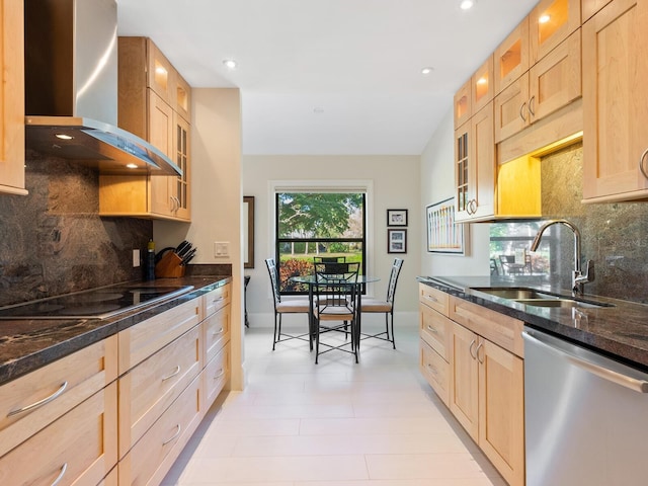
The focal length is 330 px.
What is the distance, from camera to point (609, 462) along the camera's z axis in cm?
91

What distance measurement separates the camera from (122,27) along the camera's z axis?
76.6 inches

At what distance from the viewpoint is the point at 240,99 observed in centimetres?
269

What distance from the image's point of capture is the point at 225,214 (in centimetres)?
263

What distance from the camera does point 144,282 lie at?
2.23 m

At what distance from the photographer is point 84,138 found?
4.55 ft

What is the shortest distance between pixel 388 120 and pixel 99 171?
293 cm

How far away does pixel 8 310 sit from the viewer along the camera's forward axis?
4.23 feet

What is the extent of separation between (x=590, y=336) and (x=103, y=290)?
87.8 inches

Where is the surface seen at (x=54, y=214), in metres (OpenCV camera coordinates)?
(-1.35, -0.14, 1.64)

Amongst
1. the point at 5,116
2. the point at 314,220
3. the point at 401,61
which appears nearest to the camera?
the point at 5,116

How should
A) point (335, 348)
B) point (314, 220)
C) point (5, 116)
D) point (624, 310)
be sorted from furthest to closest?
point (314, 220)
point (335, 348)
point (624, 310)
point (5, 116)

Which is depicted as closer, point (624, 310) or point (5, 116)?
point (5, 116)

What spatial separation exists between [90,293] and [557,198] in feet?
8.85

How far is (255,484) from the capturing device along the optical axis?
158 centimetres

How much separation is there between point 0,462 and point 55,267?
1.19 meters

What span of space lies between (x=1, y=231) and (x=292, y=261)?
3.49 meters

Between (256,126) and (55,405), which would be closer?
(55,405)

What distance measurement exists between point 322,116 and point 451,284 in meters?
2.40

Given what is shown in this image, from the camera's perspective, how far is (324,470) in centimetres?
168

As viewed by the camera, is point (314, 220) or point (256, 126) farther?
point (314, 220)

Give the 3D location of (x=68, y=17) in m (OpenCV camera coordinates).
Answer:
(-1.09, -0.96, 1.40)

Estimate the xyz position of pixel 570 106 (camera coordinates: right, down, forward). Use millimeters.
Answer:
(1131, -625, 1511)
